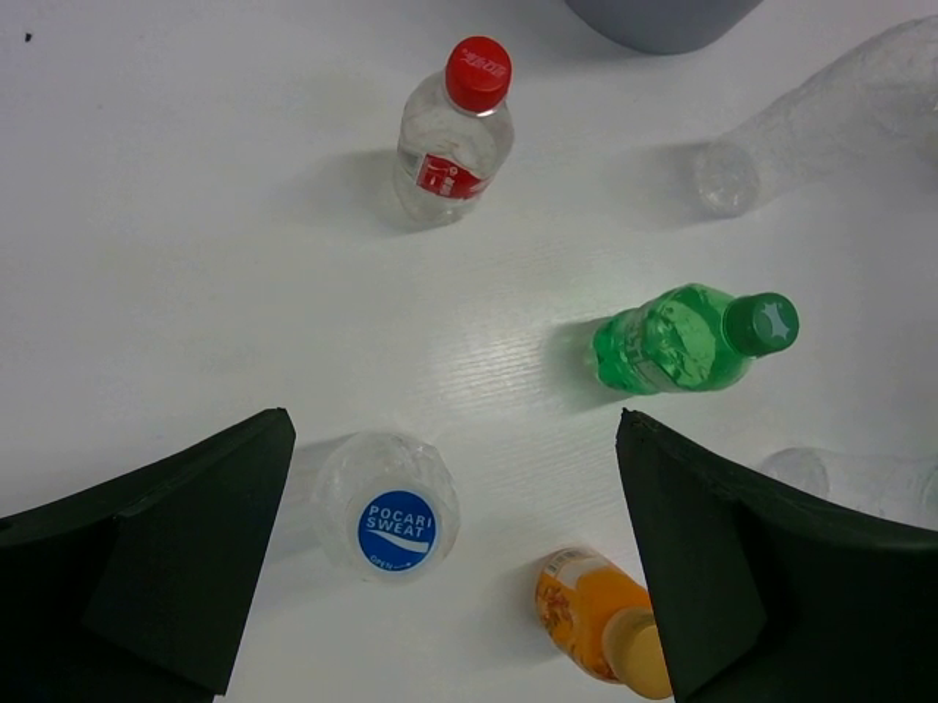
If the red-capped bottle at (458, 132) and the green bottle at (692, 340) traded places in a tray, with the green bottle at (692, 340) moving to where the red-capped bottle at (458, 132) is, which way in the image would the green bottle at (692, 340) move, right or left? left
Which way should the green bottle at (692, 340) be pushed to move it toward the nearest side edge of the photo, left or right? right
